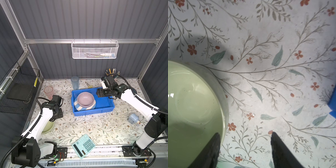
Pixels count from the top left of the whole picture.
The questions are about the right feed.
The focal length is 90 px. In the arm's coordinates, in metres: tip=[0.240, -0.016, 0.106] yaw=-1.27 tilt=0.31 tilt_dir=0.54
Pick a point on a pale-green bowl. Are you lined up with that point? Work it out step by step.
Pale-green bowl: pixel (171, 107)
Going straight down, the gripper lands at: (247, 102)
Offset right in the picture ≈ -0.149 m
Offset up in the picture ≈ -0.008 m
Picture right, in the arm's axes = (cos(yaw), sin(yaw)) = (cos(-1.27), sin(-1.27)) = (0.296, -0.955)
Picture up, in the arm's axes = (-sin(yaw), cos(yaw)) = (0.955, 0.296)
Move = offset right × picture right + offset up × picture up = -0.149 × (0.296, -0.955) + (-0.008) × (0.955, 0.296) = (-0.052, 0.140) m
Target = tip + move = (0.240, -0.016) + (-0.052, 0.140) = (0.188, 0.124) m
Length of the move = √((-0.052)² + 0.140²) = 0.149 m
Lined up (within 0.02 m)? 0.149 ≥ 0.02, so no
